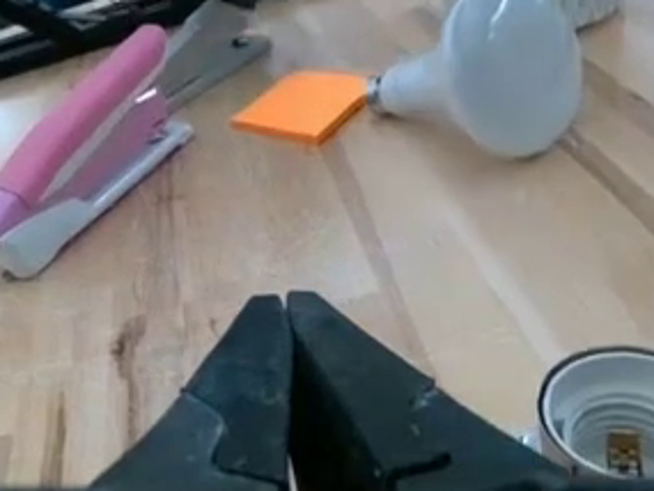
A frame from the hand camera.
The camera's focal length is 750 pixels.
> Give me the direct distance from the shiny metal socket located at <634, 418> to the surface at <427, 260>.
Best guess: 16.7 centimetres.
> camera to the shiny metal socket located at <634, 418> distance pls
It's roughly 19.6 centimetres from the lens.
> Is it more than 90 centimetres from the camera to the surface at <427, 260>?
no
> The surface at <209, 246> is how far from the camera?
The depth is 40.0 centimetres.
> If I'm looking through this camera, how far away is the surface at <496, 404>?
Roughly 28.7 centimetres.
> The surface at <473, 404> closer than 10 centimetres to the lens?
no
